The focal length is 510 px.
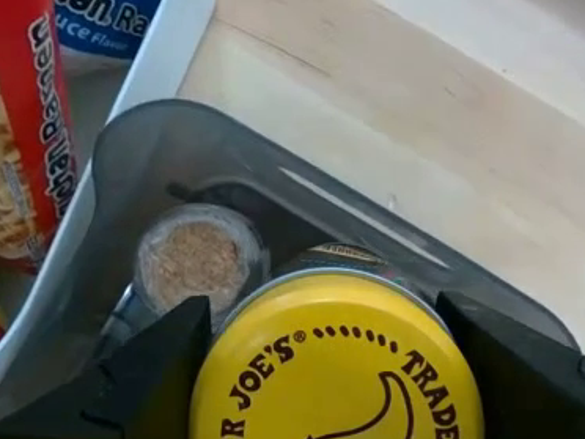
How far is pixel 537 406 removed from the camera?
6.9 centimetres

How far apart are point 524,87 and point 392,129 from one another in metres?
0.06

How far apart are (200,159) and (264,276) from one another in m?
0.04

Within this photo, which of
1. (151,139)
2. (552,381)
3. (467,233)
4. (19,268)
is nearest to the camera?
(552,381)

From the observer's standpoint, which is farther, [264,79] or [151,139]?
[264,79]

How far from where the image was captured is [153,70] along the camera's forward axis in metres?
0.17

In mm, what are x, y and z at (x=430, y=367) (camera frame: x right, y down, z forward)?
(21, 22, 76)

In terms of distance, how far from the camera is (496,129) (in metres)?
0.21

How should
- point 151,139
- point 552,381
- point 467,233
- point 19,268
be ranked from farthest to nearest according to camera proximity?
1. point 467,233
2. point 19,268
3. point 151,139
4. point 552,381

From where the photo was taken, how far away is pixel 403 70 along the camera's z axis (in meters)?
0.21

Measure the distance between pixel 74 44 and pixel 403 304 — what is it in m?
0.14

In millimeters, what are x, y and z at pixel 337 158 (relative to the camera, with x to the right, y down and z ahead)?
(18, -25, 208)

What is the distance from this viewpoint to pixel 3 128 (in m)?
0.12

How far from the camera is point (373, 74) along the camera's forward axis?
209 millimetres

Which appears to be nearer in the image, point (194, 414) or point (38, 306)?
point (194, 414)

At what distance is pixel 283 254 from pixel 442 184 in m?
0.09

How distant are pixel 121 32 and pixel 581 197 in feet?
0.60

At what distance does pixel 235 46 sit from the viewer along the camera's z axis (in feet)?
0.69

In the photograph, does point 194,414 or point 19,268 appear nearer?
point 194,414

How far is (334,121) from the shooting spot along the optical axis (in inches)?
8.21

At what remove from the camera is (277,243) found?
0.491ft

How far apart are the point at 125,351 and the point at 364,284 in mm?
38

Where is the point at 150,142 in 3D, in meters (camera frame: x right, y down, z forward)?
(-0.038, -0.020, 0.136)
